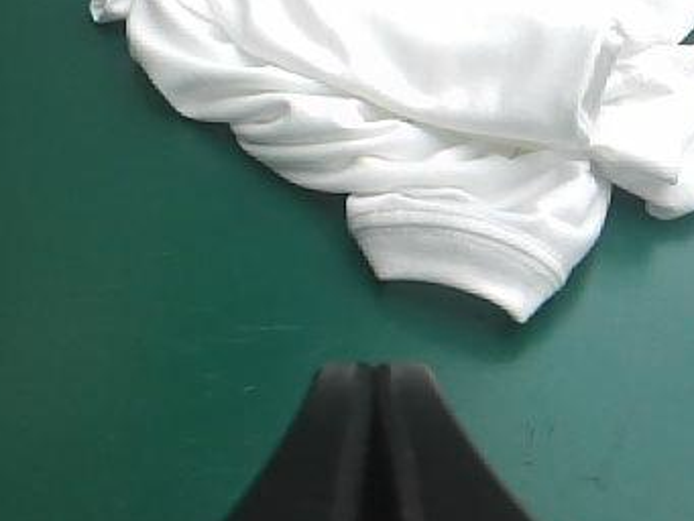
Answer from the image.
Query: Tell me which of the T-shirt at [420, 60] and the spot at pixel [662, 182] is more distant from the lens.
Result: the T-shirt at [420, 60]
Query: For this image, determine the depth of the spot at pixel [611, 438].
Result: 32.3 centimeters
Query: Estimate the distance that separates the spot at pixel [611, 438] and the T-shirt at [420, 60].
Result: 19.6 centimeters
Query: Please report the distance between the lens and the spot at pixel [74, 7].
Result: 49.8 centimeters
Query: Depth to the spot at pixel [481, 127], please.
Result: 41.3 centimeters
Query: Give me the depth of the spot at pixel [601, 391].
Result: 33.5 centimeters
